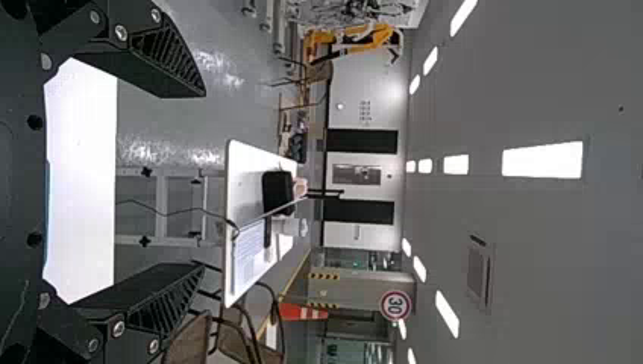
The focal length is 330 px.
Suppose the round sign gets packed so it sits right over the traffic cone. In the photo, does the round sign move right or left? left
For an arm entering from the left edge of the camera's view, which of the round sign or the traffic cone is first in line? the traffic cone
